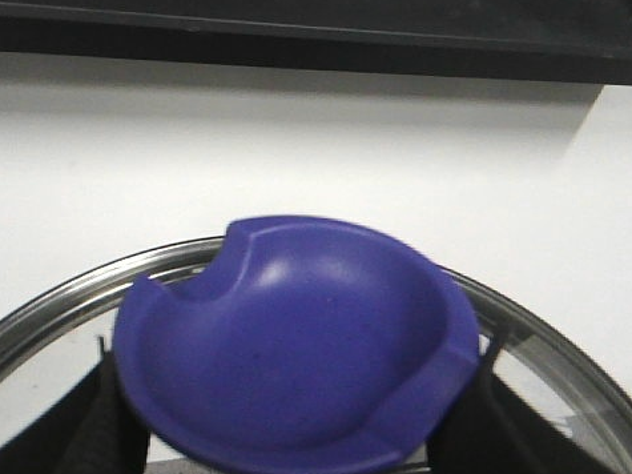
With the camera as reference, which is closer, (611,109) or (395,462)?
(395,462)

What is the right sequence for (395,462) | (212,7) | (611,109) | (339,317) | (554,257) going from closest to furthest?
(395,462), (339,317), (212,7), (611,109), (554,257)

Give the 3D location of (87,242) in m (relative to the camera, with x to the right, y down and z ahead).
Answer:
(-0.143, 0.004, 0.409)

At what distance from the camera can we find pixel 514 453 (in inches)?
3.42

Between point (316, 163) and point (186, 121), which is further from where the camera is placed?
point (316, 163)

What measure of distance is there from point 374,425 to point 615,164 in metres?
0.484

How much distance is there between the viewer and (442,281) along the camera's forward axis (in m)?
0.122

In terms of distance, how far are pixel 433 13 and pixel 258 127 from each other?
0.416ft

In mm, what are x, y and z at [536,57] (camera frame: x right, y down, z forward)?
(129, -104, 383)

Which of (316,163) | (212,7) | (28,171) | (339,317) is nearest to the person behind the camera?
(339,317)

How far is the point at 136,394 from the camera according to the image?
0.096 meters

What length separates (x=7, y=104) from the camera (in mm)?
362

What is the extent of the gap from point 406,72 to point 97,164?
19.1 cm

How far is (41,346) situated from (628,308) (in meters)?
0.530

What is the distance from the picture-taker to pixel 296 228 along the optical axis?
0.430 ft

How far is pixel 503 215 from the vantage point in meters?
0.506

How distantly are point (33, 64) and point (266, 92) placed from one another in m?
0.136

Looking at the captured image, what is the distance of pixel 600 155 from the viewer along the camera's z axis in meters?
0.513

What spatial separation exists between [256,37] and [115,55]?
0.069 m

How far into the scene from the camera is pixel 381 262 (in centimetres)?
12.9

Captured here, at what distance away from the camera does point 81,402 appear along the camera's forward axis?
92 mm

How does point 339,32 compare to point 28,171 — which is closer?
point 339,32

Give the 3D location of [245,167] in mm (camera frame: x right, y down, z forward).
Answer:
(-46, -46, 425)
